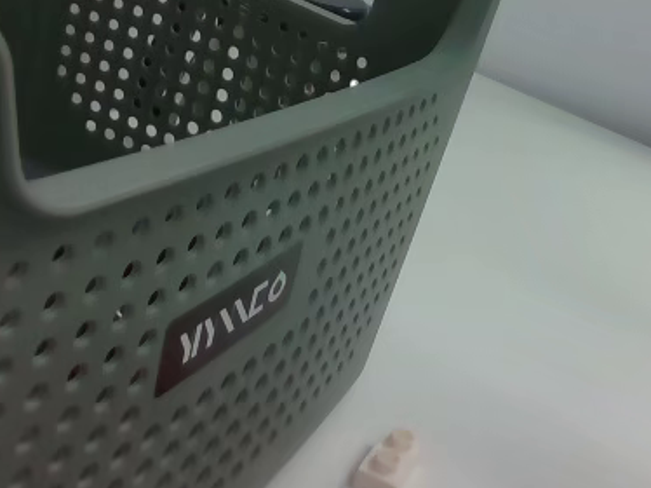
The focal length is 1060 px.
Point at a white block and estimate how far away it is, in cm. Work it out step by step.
Location: (385, 469)
Edges: (370, 453), (407, 479)
Apparent size = √((407 − 370)² + (479 − 453)²) = 45 px
True size ≈ 1.6 cm
Depth = focal length × true size / apparent size = 1060 × 1.6 / 45 = 37.7 cm
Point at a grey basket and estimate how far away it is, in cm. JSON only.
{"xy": [18, 431], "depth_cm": 20.4}
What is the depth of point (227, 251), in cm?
24.4
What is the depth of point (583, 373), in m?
0.492
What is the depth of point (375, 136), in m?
0.300
